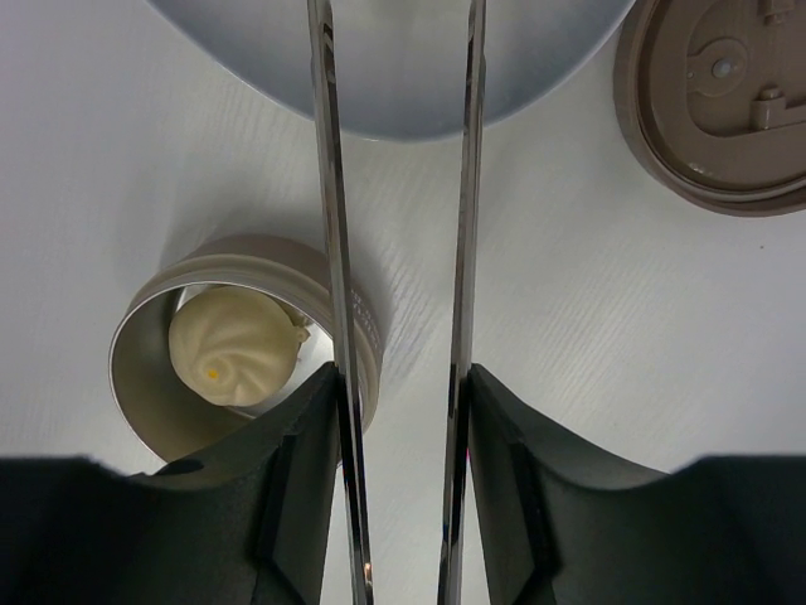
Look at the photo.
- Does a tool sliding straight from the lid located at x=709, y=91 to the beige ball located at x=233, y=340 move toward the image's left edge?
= yes
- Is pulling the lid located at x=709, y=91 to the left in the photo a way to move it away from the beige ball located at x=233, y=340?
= no
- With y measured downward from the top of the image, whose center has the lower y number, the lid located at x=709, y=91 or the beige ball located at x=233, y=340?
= the lid
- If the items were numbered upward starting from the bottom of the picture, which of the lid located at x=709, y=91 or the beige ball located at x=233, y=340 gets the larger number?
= the lid
